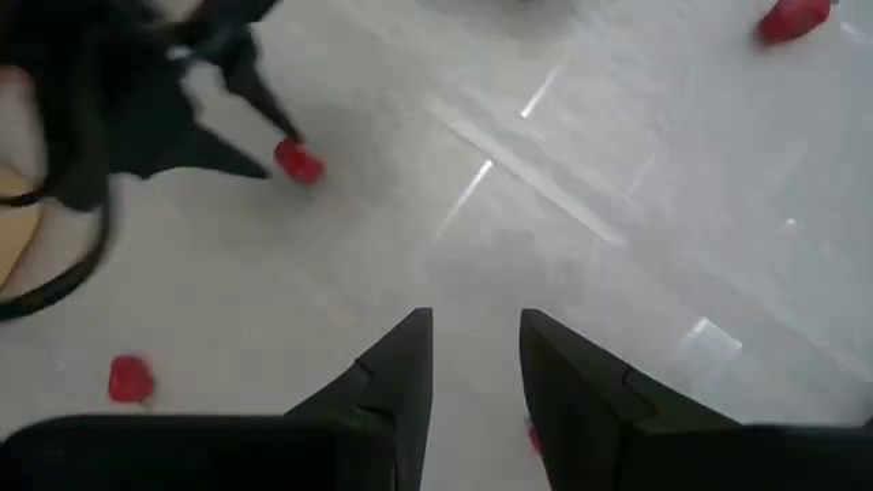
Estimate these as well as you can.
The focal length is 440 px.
gap fingertips the pale yellow tray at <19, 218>: 43.7 centimetres
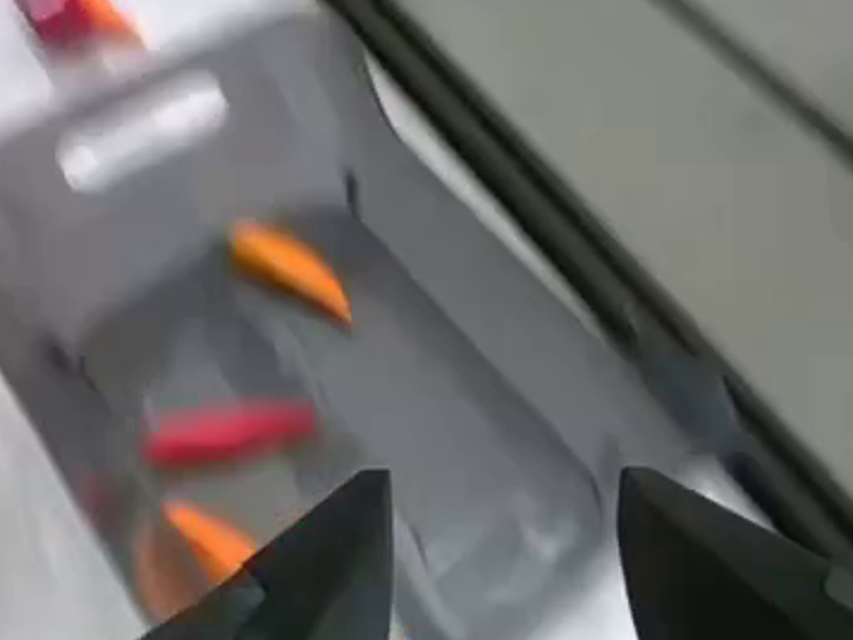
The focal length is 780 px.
gap fingertips the red pepper at <213, 435>: 16.7 centimetres
